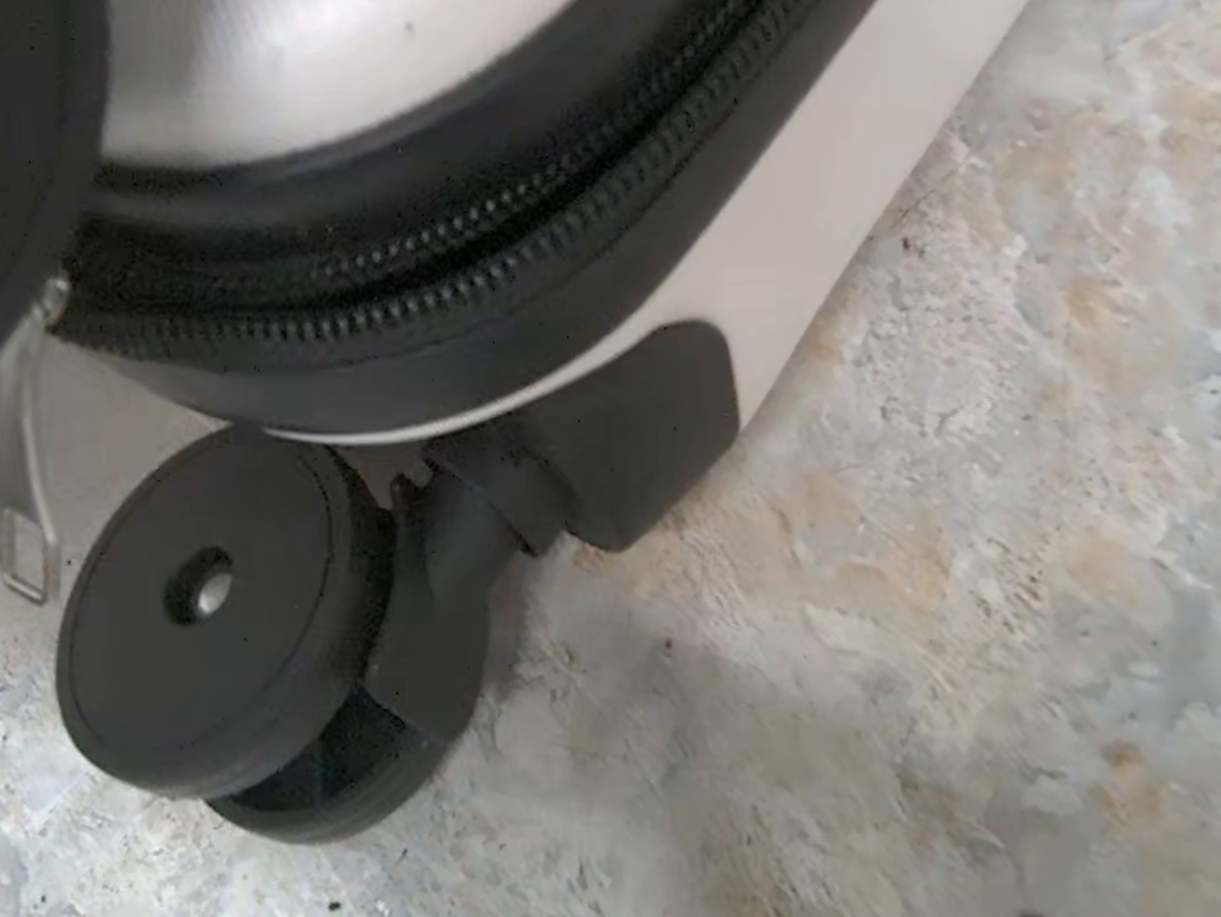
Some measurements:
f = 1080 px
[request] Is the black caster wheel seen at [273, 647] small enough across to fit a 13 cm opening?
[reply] yes
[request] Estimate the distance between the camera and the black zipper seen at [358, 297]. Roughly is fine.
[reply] 11 cm
